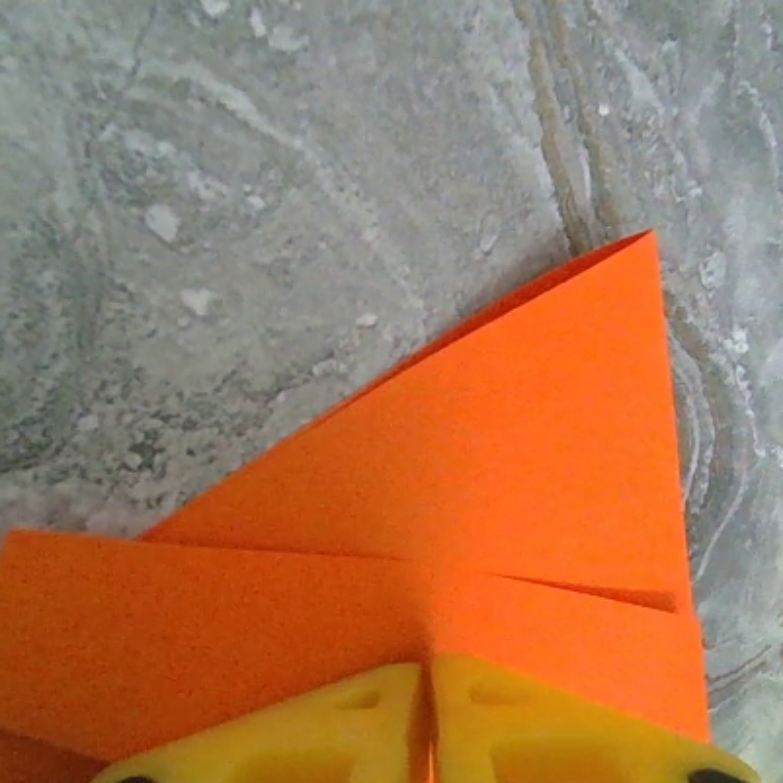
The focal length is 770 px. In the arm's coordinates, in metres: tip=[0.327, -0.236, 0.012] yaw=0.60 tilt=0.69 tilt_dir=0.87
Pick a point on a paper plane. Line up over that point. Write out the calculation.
Paper plane: at (512, 469)
Where the gripper would land: (414, 697)
Gap right in the picture ≈ 0.010 m
Gap up in the picture ≈ 0.030 m
Picture right, in the arm's axes = (cos(yaw), sin(yaw)) = (cos(0.60), sin(0.60)) = (0.825, 0.565)
Picture up, in the arm's axes = (-sin(yaw), cos(yaw)) = (-0.565, 0.825)
Move = gap right × picture right + gap up × picture up = 0.010 × (0.825, 0.565) + 0.030 × (-0.565, 0.825) = (-0.009, 0.030) m
Goal = tip + move = (0.327, -0.236) + (-0.009, 0.030) = (0.318, -0.206) m
Distance to move = √((-0.009)² + 0.030²) = 0.031 m
Lined up before the move (within 0.02 m)? 0.031 ≥ 0.02, so no
